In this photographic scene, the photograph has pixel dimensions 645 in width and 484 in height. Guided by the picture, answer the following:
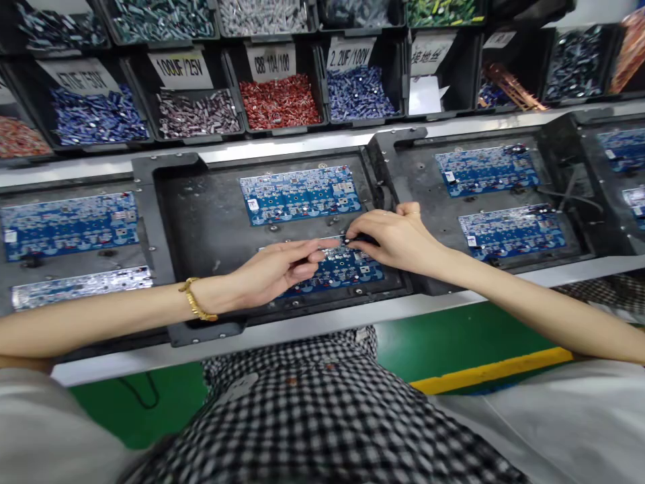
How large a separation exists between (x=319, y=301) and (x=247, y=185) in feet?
0.780

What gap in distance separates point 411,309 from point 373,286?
0.071 m

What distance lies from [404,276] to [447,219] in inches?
5.35

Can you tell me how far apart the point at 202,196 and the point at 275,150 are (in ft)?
0.448

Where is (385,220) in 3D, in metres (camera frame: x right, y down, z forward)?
(0.069, -0.032, 0.243)

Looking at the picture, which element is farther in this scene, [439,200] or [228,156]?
[439,200]

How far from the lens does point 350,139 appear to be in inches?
12.55

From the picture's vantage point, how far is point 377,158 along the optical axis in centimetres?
29.9

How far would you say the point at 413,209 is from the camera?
10.16 inches

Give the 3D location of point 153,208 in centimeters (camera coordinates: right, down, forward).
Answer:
(-19.6, -5.2, 22.7)

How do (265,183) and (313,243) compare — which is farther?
(265,183)

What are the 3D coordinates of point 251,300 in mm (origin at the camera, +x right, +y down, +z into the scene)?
(-68, 73, 194)

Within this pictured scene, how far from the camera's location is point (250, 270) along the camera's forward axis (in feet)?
0.632

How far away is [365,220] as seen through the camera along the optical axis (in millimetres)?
256

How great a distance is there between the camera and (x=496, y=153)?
1.214ft

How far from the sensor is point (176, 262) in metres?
0.264

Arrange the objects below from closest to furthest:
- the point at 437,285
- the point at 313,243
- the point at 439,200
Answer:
the point at 313,243 → the point at 437,285 → the point at 439,200

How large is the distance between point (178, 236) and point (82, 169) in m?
0.173

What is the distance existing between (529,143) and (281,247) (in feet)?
1.559

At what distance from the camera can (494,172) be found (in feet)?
1.194

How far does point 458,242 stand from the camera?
0.335 m

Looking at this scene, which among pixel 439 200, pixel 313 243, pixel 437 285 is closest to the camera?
pixel 313 243
